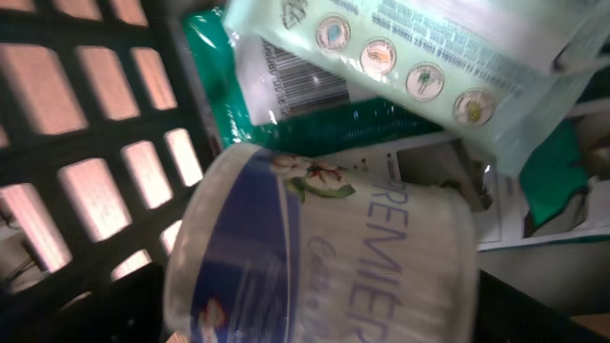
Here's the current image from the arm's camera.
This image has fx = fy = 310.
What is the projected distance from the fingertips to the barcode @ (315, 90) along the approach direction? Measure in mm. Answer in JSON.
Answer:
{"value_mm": 65}
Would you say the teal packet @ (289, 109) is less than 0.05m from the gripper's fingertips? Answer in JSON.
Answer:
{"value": false}
